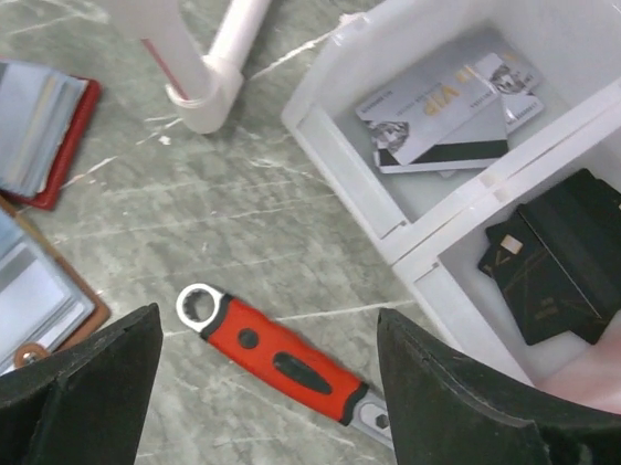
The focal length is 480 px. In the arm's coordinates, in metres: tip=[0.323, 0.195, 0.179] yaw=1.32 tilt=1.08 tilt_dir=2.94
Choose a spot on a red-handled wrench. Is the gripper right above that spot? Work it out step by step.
Red-handled wrench: at (282, 360)
Spot straight below the gripper: (300, 339)
Error right in the picture ≈ -0.011 m
Error up in the picture ≈ -0.012 m
Picture right, in the arm's axes = (cos(yaw), sin(yaw)) = (cos(1.32), sin(1.32)) = (0.248, 0.969)
Picture up, in the arm's axes = (-sin(yaw), cos(yaw)) = (-0.969, 0.248)
Move = error right × picture right + error up × picture up = -0.011 × (0.248, 0.969) + (-0.012) × (-0.969, 0.248) = (0.009, -0.014) m
Goal = tip + move = (0.323, 0.195) + (0.009, -0.014) = (0.332, 0.181) m
Distance to move = √(0.009² + (-0.014)²) = 0.017 m
Lined up (within 0.02 m)? 0.017 < 0.02, so yes
